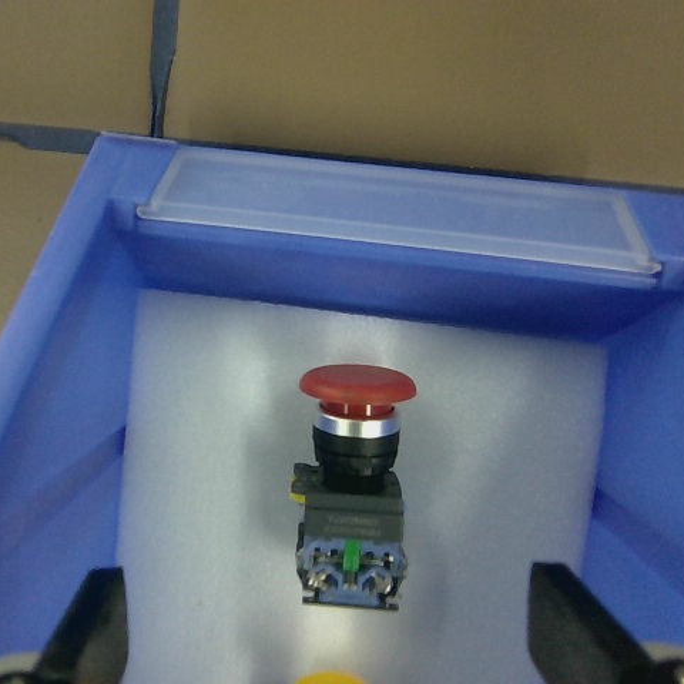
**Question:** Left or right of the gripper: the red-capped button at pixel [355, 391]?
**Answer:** right

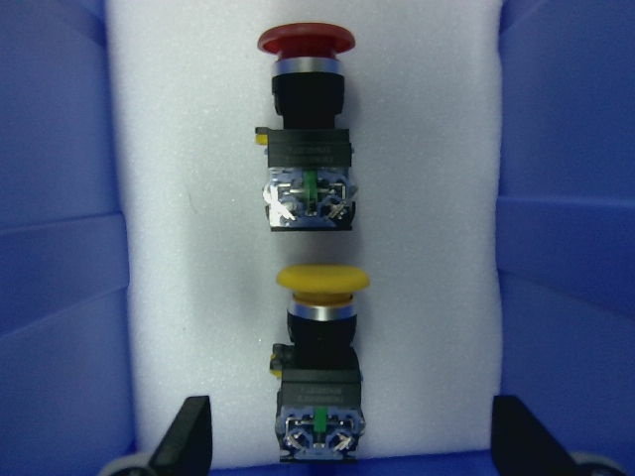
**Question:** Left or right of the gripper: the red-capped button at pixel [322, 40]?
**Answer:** left

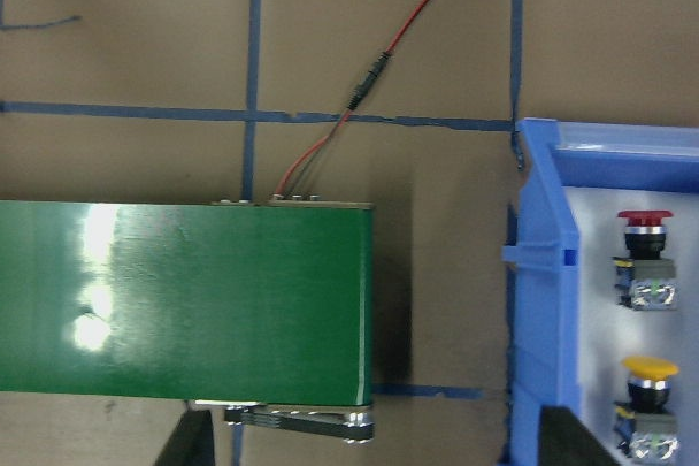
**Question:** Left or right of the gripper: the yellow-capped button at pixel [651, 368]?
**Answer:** right

